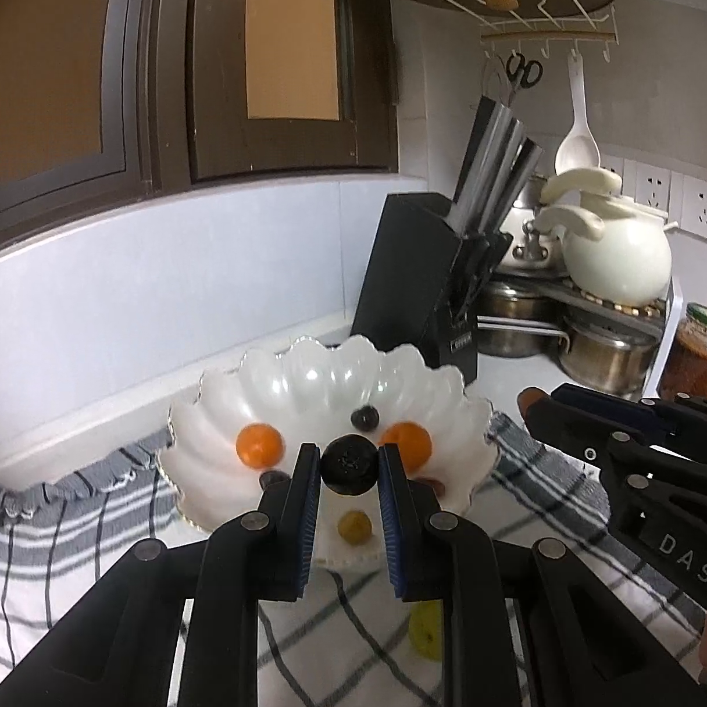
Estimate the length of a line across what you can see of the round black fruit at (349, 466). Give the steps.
True size: about 2.2 cm
Edge pixels: (349, 435), (349, 496)
Apparent size = 496 - 435 = 61 px
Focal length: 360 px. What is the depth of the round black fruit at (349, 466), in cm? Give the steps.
Distance from the camera = focal length * true size / apparent size = 360 * 2.2 / 61 = 13.0 cm
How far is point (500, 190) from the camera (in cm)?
29.2
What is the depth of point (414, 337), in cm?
39.7
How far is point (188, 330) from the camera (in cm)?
37.9
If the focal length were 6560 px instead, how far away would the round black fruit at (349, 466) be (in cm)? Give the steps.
Distance from the camera = focal length * true size / apparent size = 6560 * 2.2 / 61 = 236.6 cm
